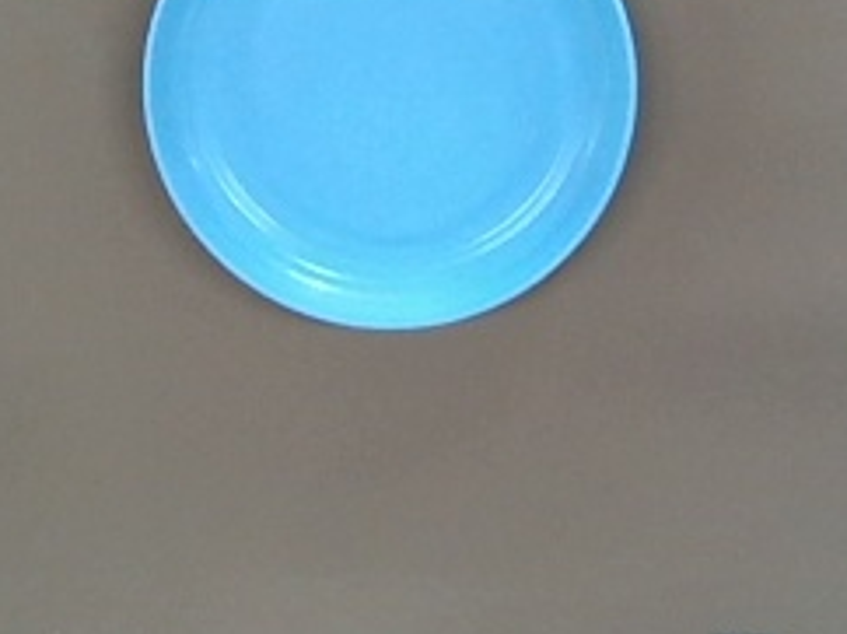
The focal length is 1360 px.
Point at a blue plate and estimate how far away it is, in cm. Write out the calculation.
Location: (390, 50)
Edges: (145, 85), (635, 85)
Apparent size = 635 − 145 = 490 px
Physical size ≈ 20.1 cm
Distance from the camera = focal length × physical size / apparent size = 1360 × 20.1 / 490 = 55.8 cm
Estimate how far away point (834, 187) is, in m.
0.581
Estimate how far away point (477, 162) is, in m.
0.572
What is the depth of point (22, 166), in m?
0.578
